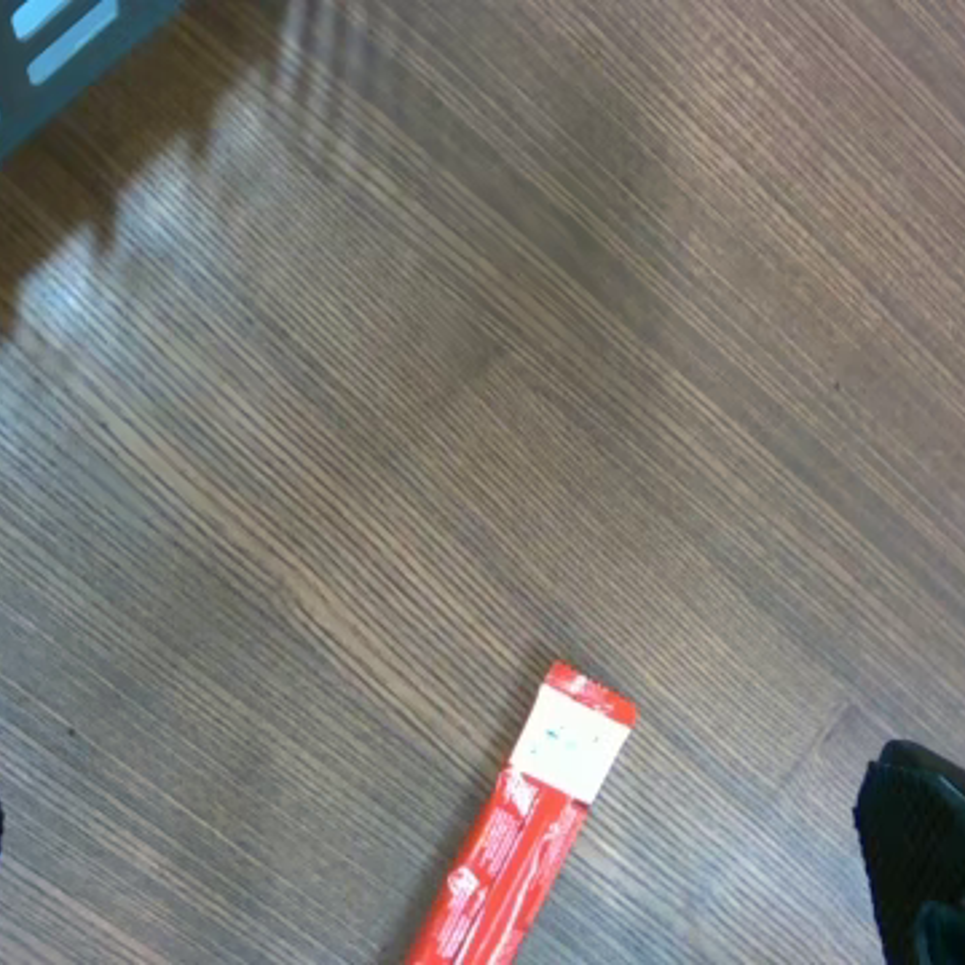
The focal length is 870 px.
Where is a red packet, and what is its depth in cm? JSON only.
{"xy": [577, 727], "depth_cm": 25.5}
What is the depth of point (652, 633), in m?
0.27
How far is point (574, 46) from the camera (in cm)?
27.1
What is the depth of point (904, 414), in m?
0.29
